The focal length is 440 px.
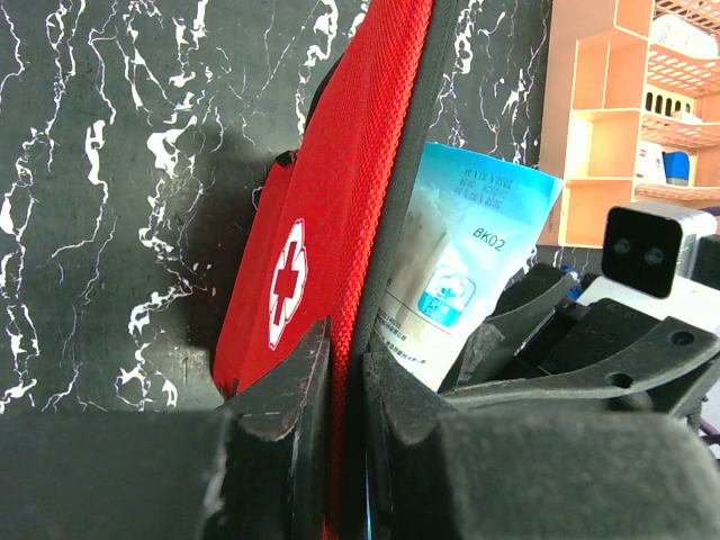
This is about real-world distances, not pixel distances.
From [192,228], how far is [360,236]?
12.51 inches

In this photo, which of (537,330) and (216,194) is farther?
(216,194)

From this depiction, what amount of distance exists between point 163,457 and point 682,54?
2.353 feet

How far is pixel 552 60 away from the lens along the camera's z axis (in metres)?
0.551

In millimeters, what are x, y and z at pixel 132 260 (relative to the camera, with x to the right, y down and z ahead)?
(-190, -11, 379)

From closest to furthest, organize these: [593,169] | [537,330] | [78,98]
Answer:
[537,330] → [78,98] → [593,169]

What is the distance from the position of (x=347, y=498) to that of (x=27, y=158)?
1.215ft

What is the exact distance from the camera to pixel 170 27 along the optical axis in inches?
14.67

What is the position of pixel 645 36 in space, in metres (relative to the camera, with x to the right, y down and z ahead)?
(0.337, -0.272, 0.500)

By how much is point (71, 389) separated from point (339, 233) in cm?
35.0

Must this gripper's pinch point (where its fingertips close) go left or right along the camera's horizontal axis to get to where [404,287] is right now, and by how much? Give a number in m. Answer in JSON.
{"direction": "right", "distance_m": 0.019}

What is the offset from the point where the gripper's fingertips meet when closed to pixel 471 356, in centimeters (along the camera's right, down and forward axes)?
(5.9, 2.1, 6.1)

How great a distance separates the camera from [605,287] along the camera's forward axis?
0.774 feet

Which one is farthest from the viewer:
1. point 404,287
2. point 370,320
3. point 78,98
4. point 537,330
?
point 78,98

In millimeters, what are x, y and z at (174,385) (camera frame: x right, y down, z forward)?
(-163, 104, 405)

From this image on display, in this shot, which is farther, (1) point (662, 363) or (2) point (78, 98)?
(2) point (78, 98)

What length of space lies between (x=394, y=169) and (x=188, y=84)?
0.339 metres

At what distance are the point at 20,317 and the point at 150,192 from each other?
142 millimetres

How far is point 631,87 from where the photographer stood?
20.14 inches

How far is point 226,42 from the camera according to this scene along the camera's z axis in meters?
0.393

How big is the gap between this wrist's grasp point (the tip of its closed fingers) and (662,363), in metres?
0.122

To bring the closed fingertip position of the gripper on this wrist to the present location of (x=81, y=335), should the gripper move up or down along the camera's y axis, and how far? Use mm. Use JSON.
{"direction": "down", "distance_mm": 34}

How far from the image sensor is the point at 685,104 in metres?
0.670

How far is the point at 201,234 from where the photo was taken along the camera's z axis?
1.318ft

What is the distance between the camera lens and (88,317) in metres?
0.370

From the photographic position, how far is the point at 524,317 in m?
0.219
